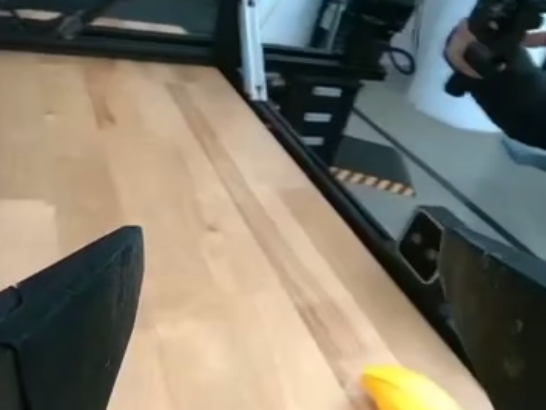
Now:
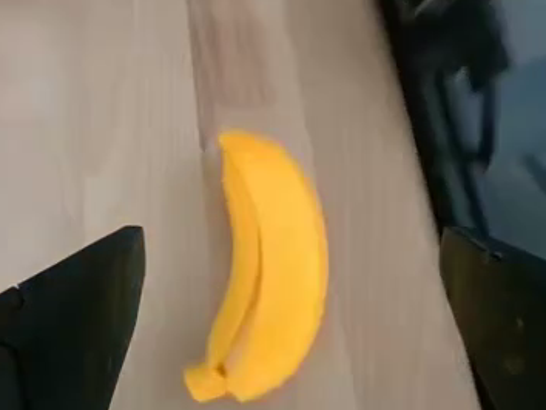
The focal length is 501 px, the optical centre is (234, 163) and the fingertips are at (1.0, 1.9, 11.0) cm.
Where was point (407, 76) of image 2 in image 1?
[438, 323]
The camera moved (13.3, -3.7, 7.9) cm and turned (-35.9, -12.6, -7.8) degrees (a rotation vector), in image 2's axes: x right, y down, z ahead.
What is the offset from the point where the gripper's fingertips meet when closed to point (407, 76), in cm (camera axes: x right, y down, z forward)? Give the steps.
In image 1: (438, 323)
Lens distortion: small
Without the rotation = (438, 323) rotated by (35.9, 12.6, 7.8) degrees = (575, 36)
Disparity in x = 575 − 407 = 168 px
Pixels from centre = 575 − 234 = 341 px
Depth = (focal length × move right − pixels from centre × move ahead) ÷ disparity = (501 × 13.3 − 341 × 7.9) ÷ 168 = (6663.3 − 2693.9) ÷ 168 = 3969.4 ÷ 168 = 23.6 cm
Right of the camera = (x − centre x) × depth ÷ focal length = (407 − 234) × 23.6 ÷ 501 = 8.1 cm
Down from the camera = (y − centre y) × depth ÷ focal length = (76 − 163) × 23.6 ÷ 501 = -4.1 cm
From the fingertips = (right, down, depth) − fingertips = (8.1, -4.1, 23.6) − (1.0, 1.9, 11.0) = (7.1, -6.0, 12.6) cm
Would the fingertips close on that exact spot? no
